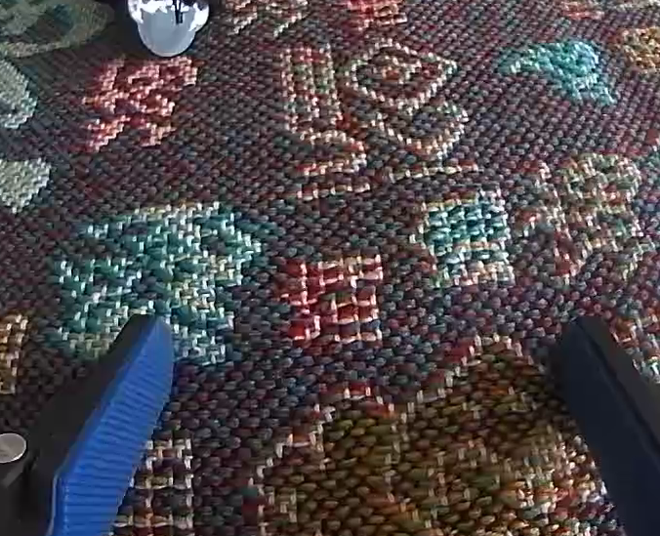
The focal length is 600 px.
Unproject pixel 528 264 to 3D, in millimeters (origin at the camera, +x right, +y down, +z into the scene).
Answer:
(46, 0, 136)

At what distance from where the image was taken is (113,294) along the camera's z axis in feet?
0.455

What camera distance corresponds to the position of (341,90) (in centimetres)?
16.8

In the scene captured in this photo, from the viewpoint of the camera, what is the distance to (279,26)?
183 millimetres

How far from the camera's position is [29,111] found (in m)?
0.173

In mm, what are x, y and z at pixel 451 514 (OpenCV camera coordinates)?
(23, 49, 110)

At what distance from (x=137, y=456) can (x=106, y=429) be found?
0.048 feet

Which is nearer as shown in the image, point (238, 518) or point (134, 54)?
point (238, 518)

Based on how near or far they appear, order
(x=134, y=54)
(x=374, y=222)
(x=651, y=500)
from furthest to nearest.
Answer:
1. (x=134, y=54)
2. (x=374, y=222)
3. (x=651, y=500)

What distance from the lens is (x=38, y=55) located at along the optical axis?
0.609 ft

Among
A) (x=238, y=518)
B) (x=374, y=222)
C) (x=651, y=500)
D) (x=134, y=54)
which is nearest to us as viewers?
(x=651, y=500)

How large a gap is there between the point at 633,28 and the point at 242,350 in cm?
16.1

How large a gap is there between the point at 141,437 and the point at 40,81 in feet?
0.443

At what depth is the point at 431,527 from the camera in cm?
10.9

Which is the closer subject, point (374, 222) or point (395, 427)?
point (395, 427)

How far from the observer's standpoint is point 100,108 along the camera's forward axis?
0.558ft

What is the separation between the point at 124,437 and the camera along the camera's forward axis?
95mm

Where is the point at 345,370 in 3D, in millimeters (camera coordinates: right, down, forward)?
(3, 22, 127)

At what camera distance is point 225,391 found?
126 mm

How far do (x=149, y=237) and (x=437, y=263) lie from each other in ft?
0.232

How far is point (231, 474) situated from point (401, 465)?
0.034m

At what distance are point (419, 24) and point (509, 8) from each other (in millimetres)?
34

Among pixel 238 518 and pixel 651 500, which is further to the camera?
pixel 238 518
